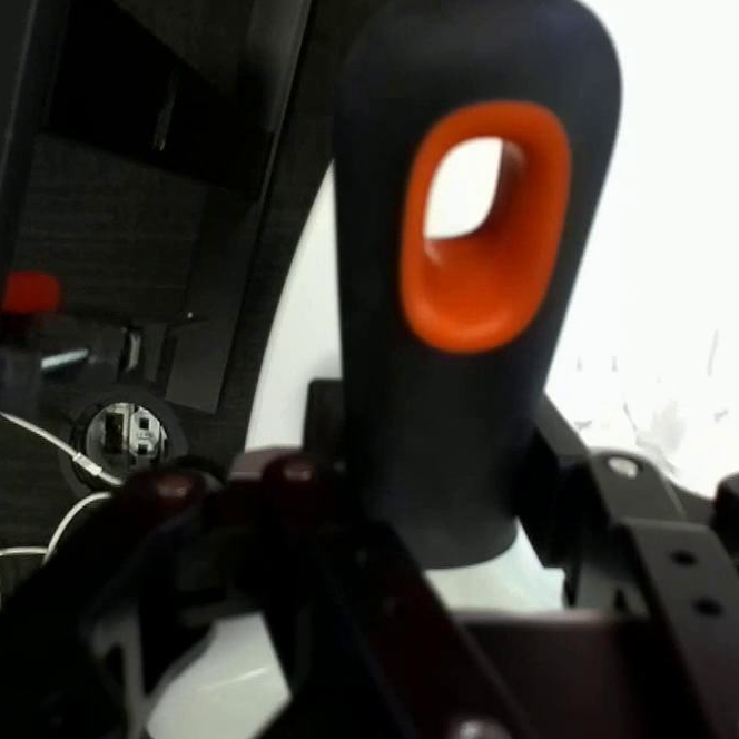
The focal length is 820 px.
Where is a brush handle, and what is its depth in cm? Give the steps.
Pixel: (441, 416)
Opposite edges: (337, 238), (570, 297)
Size in pixels = sqrt((570 - 337)^2 + (297 - 238)^2) = 240 px
Real size ≈ 3.5 cm
Depth = focal length * real size / size in pixels = 820 * 3.5 / 240 = 12.0 cm
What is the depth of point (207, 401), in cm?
107.7
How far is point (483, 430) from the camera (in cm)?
13.1
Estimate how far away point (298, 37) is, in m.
1.020
